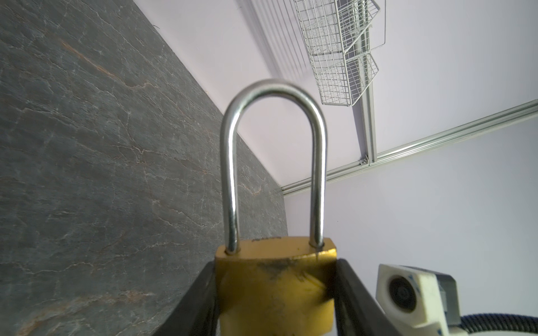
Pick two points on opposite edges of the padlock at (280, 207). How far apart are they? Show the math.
Physical span: about 4.5 cm
Edge pixels: (223, 207), (323, 207)
Span in the image = 323 - 223 = 100 px
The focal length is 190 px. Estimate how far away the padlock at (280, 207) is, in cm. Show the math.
Distance from the camera = focal length * physical span / span in the image = 190 * 4.5 / 100 = 8.6 cm
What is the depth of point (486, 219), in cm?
55.6
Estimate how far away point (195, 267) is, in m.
0.283
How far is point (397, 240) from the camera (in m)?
0.620
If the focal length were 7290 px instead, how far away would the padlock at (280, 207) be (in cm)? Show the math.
Distance from the camera = focal length * physical span / span in the image = 7290 * 4.5 / 100 = 328.1 cm
